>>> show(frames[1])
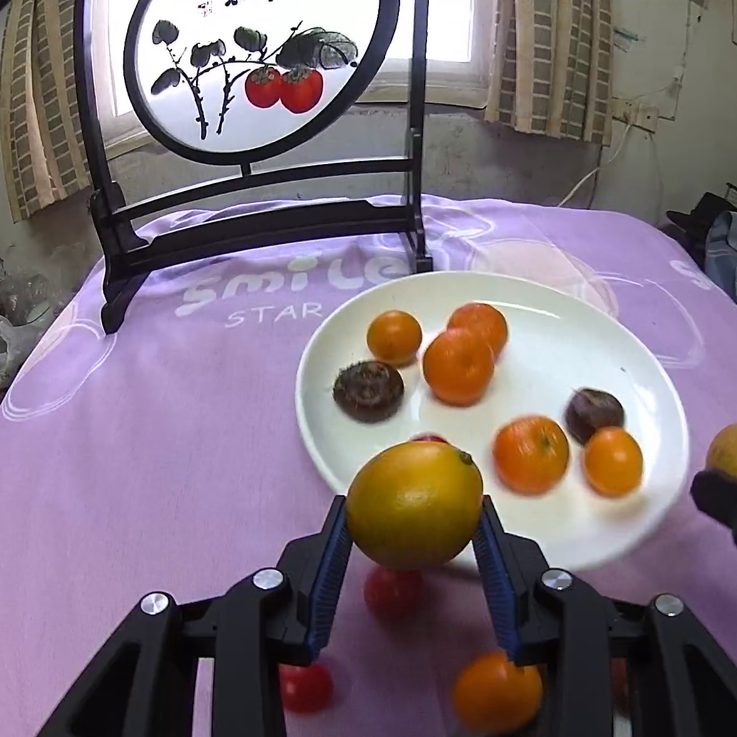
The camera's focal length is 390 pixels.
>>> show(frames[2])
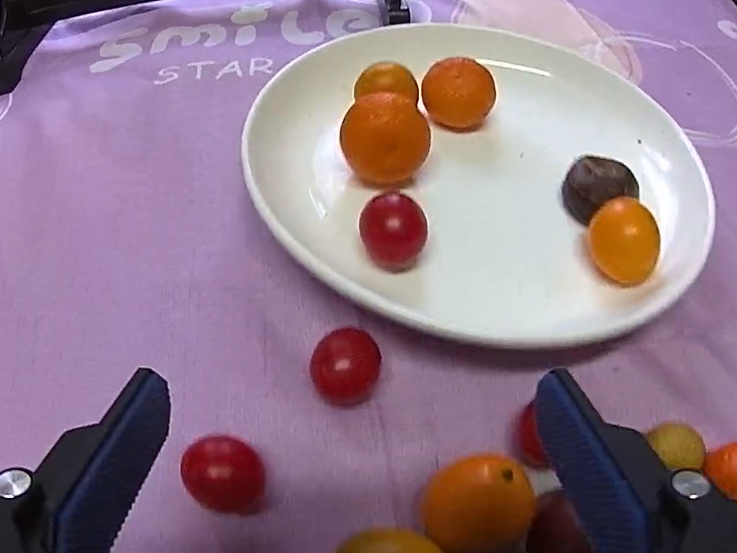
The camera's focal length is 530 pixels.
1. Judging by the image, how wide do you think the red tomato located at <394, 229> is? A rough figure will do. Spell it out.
Three centimetres.
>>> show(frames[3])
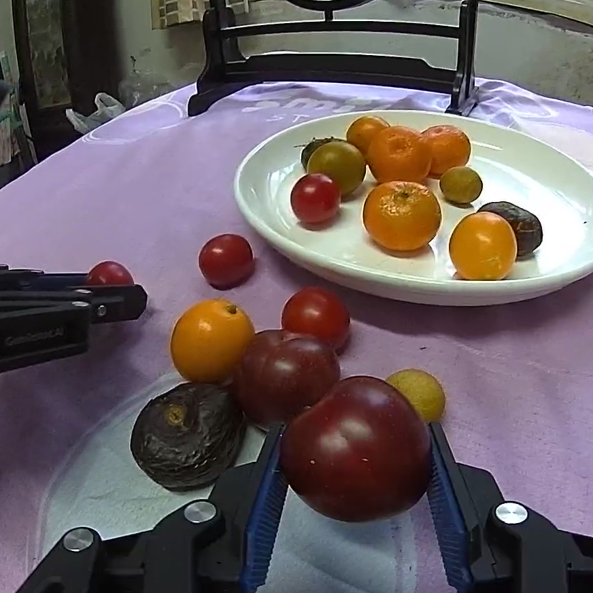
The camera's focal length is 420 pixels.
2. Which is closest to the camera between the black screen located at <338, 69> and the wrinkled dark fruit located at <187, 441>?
The wrinkled dark fruit.
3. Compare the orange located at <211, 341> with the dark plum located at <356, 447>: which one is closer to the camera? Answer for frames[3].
The dark plum.
